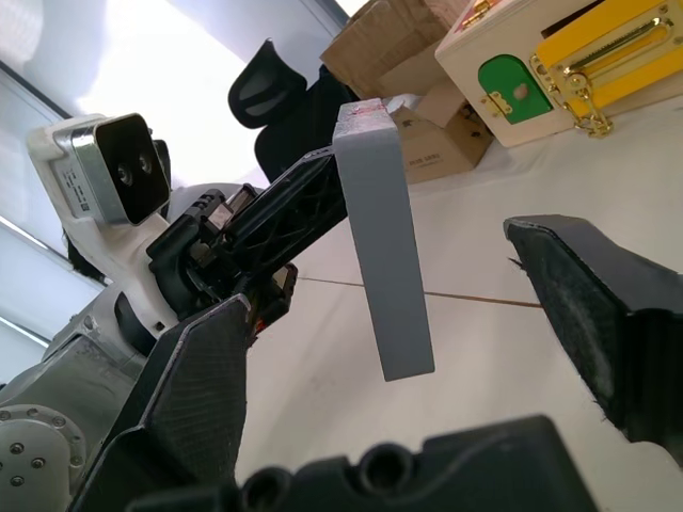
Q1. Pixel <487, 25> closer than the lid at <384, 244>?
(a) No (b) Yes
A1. a

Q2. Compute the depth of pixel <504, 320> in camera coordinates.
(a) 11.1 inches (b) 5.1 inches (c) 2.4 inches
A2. a

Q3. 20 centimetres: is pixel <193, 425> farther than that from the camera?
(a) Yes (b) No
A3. b

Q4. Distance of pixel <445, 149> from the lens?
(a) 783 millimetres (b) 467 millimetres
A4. b

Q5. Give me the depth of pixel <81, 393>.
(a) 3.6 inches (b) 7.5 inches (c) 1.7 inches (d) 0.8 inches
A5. b

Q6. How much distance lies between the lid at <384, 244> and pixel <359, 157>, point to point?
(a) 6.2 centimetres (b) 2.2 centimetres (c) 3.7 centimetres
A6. b

